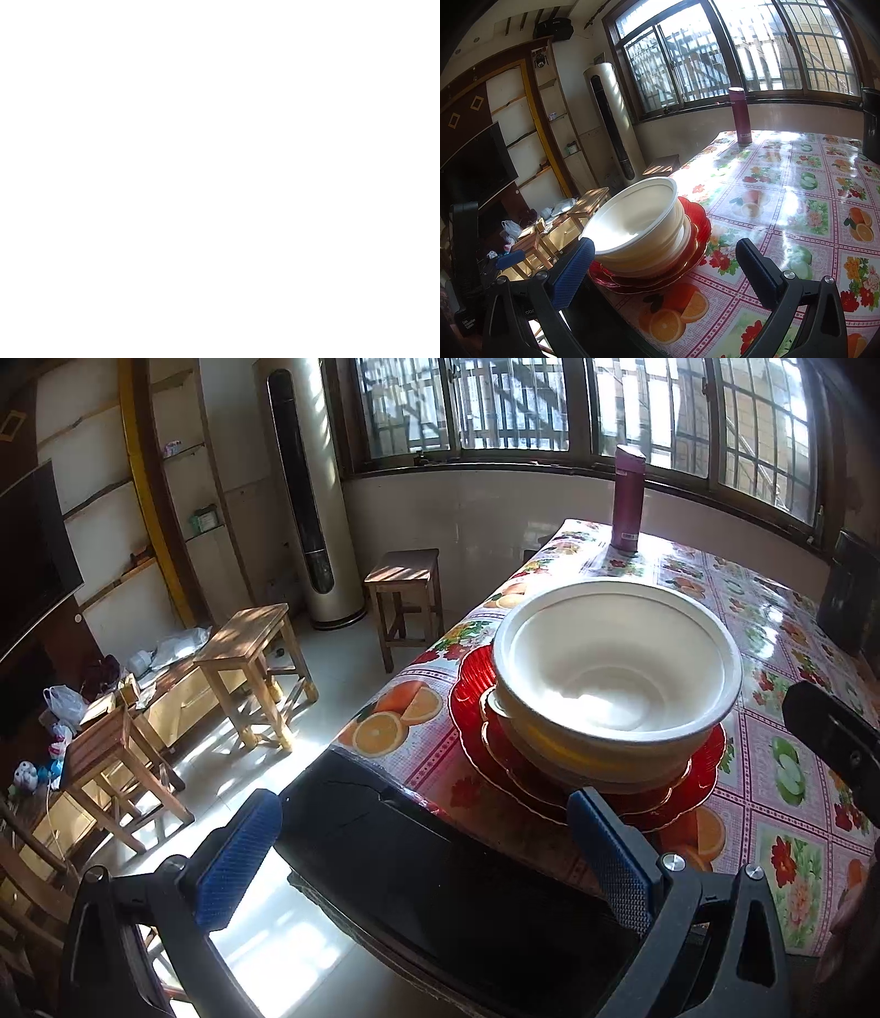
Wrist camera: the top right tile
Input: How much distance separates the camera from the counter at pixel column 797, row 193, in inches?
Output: 10.9 inches.
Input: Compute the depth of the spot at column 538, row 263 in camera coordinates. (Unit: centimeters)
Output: 112.7 centimeters.
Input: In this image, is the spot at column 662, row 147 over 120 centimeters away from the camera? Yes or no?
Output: Yes.
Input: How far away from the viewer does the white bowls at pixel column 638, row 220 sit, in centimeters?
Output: 27.5 centimeters.
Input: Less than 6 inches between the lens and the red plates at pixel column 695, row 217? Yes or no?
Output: No.
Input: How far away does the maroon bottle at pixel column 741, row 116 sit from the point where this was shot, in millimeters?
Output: 559 millimeters.
